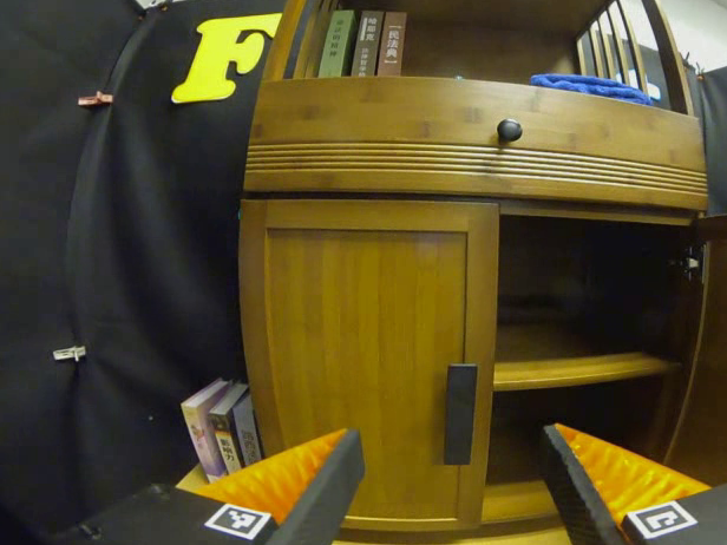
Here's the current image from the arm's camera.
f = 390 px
| distance from camera to the spot at pixel (292,308) | 410 millimetres |
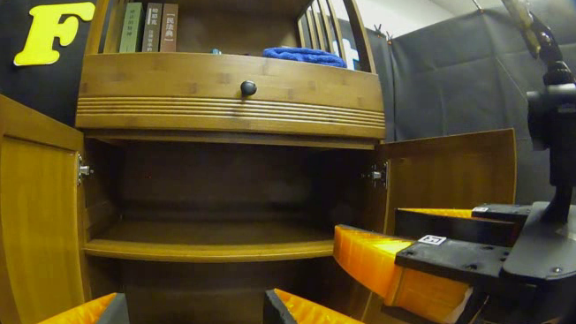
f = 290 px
| distance from camera to the wooden shoe cabinet at (230,96) | 444 millimetres |
